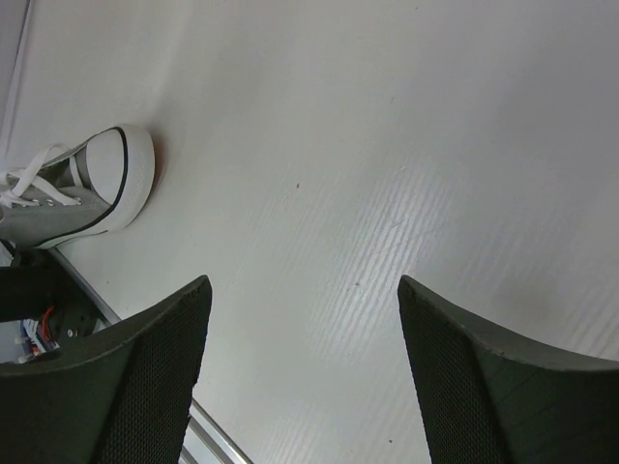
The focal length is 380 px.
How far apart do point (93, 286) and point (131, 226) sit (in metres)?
0.093

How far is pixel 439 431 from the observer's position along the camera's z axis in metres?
0.103

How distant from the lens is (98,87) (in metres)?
0.425

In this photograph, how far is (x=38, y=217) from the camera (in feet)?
1.239

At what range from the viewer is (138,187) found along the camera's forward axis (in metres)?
0.337

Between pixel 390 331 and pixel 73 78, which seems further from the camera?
pixel 73 78

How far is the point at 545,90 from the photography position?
19.4cm

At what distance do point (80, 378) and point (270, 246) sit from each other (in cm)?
22.3

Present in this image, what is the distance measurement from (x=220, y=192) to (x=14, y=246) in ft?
1.232

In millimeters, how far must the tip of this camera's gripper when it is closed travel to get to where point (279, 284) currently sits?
134

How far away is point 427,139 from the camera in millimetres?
226

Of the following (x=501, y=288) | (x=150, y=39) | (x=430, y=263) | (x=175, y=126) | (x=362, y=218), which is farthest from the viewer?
(x=150, y=39)

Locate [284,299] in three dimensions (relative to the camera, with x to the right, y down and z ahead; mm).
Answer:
(-17, 48, 277)

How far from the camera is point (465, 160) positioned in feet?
0.702

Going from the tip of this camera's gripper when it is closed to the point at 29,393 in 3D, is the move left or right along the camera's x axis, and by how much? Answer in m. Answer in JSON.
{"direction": "left", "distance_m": 0.037}

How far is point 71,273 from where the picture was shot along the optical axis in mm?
434

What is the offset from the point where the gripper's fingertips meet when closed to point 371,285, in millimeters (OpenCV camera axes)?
(43, 13, 92)

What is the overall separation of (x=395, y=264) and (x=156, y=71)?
0.996ft

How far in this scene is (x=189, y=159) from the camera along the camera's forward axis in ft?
1.109

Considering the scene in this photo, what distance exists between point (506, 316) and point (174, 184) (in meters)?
0.286

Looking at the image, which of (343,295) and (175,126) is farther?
(175,126)

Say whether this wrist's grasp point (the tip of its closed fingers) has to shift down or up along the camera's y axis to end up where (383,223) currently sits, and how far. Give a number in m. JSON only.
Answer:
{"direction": "up", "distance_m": 0.027}

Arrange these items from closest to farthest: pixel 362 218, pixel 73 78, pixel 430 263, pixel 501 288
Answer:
pixel 501 288, pixel 430 263, pixel 362 218, pixel 73 78

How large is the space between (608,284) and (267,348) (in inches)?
8.36

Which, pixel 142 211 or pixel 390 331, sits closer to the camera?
pixel 390 331

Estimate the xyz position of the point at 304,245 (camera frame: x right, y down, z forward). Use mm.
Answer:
(-3, 9, 270)

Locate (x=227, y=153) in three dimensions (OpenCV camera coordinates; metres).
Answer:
(-0.066, -0.066, 0.314)
